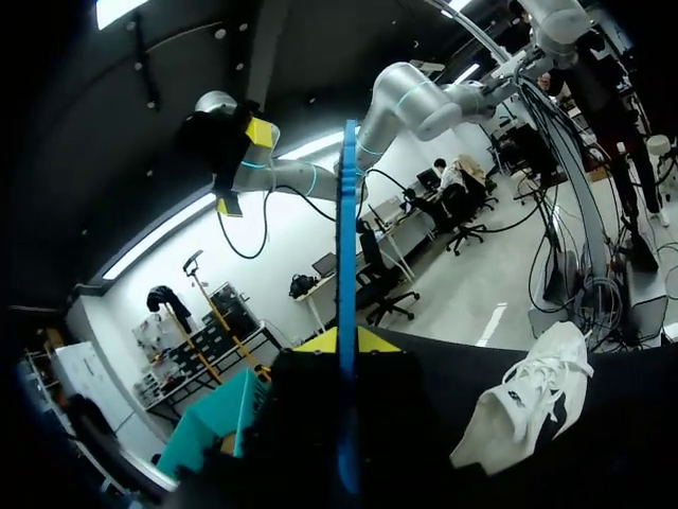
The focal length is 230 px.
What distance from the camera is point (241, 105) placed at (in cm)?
22.2

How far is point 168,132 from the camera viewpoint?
192.1 cm

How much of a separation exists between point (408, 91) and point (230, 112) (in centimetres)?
33.7

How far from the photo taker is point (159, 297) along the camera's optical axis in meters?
1.770

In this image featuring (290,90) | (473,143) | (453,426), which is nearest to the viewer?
(453,426)

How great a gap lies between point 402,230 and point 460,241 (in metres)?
1.158

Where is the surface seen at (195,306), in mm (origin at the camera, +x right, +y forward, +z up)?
(-2031, 2503, -785)

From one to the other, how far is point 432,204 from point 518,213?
1.316m

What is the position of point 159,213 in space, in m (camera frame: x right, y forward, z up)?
(-2.584, 2.314, 0.505)

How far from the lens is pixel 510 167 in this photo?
3.784m

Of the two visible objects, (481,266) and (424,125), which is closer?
(424,125)

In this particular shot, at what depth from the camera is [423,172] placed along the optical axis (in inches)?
157.81

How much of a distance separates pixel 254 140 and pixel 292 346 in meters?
3.122

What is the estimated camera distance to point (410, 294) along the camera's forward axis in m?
2.409

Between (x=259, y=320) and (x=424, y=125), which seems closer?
(x=424, y=125)

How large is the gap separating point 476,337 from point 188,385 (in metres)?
3.642

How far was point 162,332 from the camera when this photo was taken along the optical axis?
7.231 feet

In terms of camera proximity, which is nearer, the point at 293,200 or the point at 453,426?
the point at 453,426

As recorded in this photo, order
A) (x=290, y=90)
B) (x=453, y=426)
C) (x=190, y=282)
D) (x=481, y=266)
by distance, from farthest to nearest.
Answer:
(x=290, y=90) > (x=190, y=282) > (x=481, y=266) > (x=453, y=426)

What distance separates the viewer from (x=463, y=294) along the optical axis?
6.097 ft

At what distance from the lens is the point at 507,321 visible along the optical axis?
1156mm

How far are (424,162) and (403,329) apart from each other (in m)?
3.557

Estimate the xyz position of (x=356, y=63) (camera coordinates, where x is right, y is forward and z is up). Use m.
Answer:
(0.223, 2.872, 3.235)
